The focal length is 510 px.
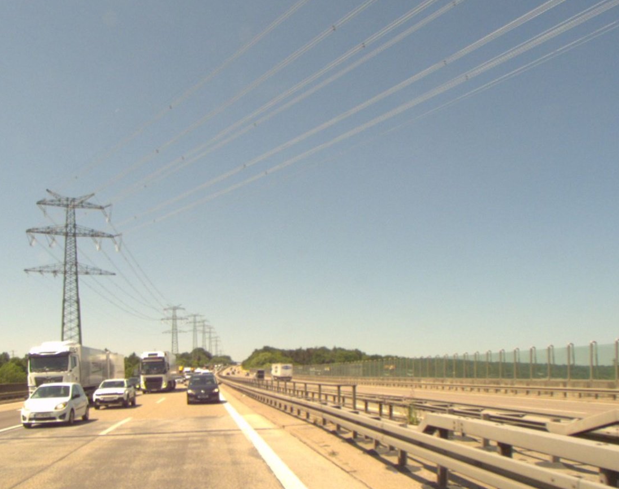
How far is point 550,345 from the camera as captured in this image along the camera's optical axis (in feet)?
132

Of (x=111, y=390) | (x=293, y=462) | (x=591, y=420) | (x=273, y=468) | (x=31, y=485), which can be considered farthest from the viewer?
(x=111, y=390)

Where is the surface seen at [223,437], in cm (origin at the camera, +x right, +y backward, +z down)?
(-215, -1218, 470)

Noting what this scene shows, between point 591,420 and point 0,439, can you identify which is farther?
point 591,420

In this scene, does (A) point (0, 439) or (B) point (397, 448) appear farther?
(A) point (0, 439)

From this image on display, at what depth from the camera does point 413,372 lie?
62577 millimetres

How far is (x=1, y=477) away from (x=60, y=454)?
2.33 metres

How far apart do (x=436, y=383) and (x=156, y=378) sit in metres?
28.1

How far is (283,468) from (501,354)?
41219mm

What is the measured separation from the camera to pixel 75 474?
758cm

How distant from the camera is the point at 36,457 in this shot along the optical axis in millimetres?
9224

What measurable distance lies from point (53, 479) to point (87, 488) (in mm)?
1241

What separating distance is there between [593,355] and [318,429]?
29.1 metres

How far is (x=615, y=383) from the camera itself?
3402cm

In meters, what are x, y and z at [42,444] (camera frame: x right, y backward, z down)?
(-6.71, -11.29, 4.78)

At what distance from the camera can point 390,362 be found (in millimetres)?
70593

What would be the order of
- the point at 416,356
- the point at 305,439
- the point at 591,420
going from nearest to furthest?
the point at 305,439 → the point at 591,420 → the point at 416,356

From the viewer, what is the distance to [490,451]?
5.26m

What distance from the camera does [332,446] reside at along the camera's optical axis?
33.8 feet

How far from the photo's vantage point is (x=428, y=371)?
193 feet

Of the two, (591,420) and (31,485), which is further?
(591,420)

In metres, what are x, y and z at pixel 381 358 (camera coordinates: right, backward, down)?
(9.63, -74.78, 15.73)

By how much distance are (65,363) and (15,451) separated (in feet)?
62.5
